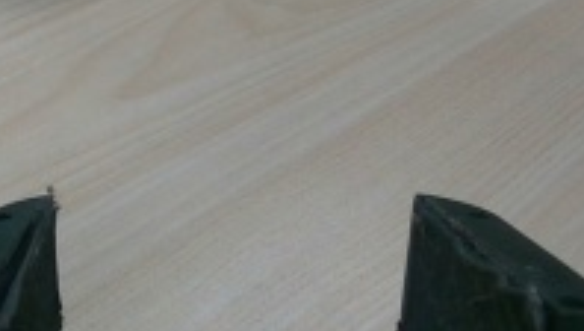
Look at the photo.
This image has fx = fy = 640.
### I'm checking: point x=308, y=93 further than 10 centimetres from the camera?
Yes.

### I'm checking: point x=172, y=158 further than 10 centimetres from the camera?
Yes.

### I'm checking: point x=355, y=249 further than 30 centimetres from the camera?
No.

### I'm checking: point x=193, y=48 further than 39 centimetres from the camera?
No.

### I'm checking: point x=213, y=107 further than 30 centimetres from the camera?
No.

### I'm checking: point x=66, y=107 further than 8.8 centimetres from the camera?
Yes.

